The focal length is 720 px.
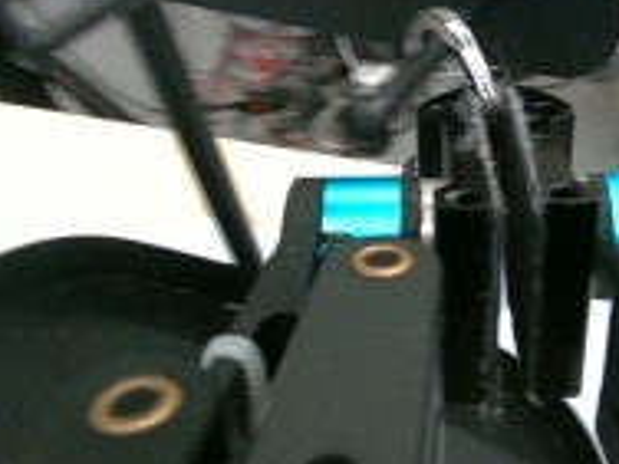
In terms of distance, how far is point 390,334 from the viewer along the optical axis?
0.212 feet

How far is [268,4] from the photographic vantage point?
6.06 inches

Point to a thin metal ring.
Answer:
(462, 44)

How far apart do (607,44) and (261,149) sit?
315 mm

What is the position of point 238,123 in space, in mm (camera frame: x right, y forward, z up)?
(-140, 1512, 225)

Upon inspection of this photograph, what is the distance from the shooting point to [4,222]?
0.403 m

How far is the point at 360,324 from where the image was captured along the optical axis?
0.066 m

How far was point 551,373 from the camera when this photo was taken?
0.311 feet

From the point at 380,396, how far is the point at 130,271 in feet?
0.950

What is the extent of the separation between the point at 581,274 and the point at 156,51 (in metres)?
0.143

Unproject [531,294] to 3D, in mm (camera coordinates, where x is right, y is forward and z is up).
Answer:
(29, 90, -8)

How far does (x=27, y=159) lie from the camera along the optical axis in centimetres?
44.1

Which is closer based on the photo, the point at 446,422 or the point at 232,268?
the point at 446,422

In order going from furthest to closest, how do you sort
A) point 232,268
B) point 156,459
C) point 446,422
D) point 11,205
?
point 11,205
point 232,268
point 446,422
point 156,459

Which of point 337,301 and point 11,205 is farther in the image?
point 11,205

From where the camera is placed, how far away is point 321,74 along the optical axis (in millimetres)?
1570

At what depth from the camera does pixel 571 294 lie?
0.291 feet

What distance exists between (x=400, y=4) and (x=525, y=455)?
0.573 feet
